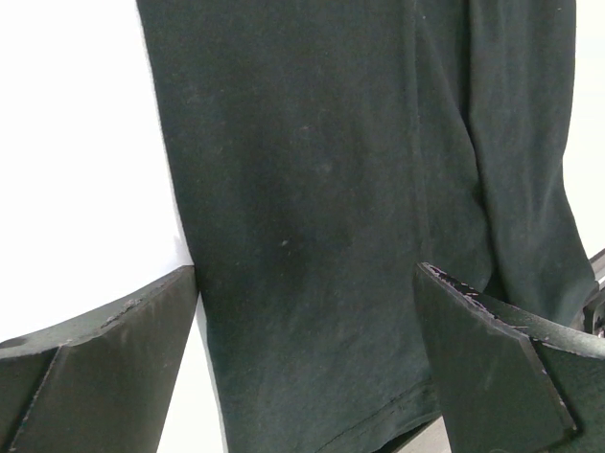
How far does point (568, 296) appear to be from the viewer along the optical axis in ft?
0.97

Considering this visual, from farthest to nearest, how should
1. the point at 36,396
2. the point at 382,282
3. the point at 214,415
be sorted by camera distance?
the point at 382,282, the point at 214,415, the point at 36,396

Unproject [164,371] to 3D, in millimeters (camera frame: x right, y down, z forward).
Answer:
(-43, 45, 116)

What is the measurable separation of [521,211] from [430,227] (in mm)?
85

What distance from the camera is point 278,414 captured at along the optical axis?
183mm

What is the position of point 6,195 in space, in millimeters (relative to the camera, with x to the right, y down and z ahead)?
(-95, -10, 119)

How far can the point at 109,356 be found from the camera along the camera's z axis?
8.5 cm

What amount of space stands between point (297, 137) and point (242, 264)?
0.06 metres

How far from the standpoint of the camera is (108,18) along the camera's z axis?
0.12 metres

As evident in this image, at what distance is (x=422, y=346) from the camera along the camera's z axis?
0.772ft

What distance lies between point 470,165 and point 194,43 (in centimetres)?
17.6

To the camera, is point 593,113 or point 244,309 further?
point 593,113

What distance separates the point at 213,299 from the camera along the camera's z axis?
153mm

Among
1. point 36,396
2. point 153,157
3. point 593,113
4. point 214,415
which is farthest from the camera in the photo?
point 593,113

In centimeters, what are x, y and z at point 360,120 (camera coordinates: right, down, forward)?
(2.8, -5.2, 18.1)

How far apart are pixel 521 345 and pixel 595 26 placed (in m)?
0.34

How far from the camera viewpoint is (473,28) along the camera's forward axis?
0.687ft

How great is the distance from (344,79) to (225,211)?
0.272 ft

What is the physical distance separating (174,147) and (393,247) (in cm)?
12.7

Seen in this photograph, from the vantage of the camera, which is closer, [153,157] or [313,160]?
[153,157]

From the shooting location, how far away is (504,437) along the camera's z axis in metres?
0.08

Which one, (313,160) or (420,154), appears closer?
(313,160)

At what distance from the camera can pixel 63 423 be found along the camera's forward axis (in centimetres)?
6.9
